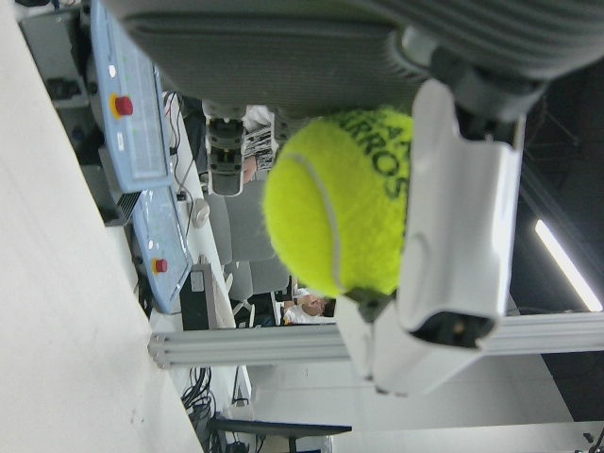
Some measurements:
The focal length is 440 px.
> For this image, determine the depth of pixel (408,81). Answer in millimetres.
95
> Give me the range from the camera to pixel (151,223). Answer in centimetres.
76.8
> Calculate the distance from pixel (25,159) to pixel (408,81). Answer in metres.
0.476
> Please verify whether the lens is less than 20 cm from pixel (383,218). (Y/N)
Y
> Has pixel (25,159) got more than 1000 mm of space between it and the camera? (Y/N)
N
